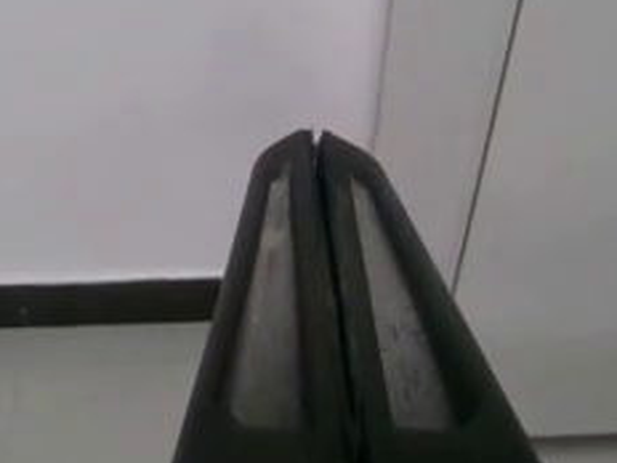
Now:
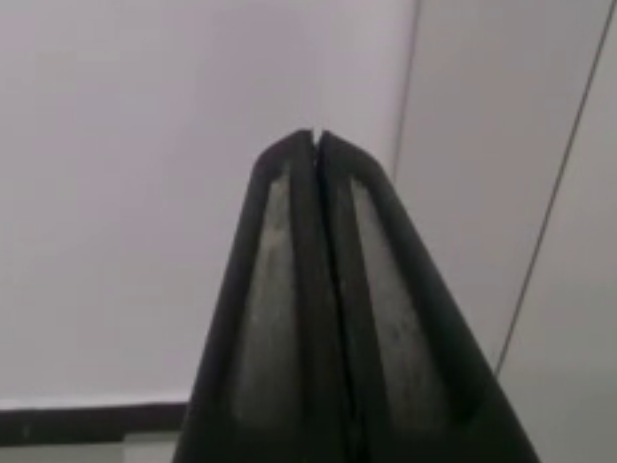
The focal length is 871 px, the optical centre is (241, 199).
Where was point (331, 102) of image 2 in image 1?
out of view
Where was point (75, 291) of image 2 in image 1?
[73, 151]
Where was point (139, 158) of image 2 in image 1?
[136, 0]
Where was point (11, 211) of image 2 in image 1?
[10, 59]
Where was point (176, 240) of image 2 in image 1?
[173, 95]
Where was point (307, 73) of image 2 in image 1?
out of view
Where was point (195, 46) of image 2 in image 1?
out of view
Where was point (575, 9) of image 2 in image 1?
out of view
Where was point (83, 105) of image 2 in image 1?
out of view
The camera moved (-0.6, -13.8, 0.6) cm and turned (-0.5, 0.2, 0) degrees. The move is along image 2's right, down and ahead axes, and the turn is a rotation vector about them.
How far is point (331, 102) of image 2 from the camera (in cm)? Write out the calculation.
In image 1: out of view, so can't triangulate
Depth ≈ 69.1 cm
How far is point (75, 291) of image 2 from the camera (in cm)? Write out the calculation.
In image 1: (73, 151)
Lens distortion: small
Corrected for the turn = (73, 151) rotated by (0.5, -0.2, 0) degrees = (70, 143)
Parallax in y = 143 - 291 = -148 px
Pixels from centre = 143 - 199 = -56 px
Depth = (focal length · move down - pixels from centre · move ahead) / parallax = (871 · (-13.8) - (-56) · 0.6) / (-148) = (-12019.8 - (-33.6)) / (-148) = -11986.2 / (-148) = 81.0 cm
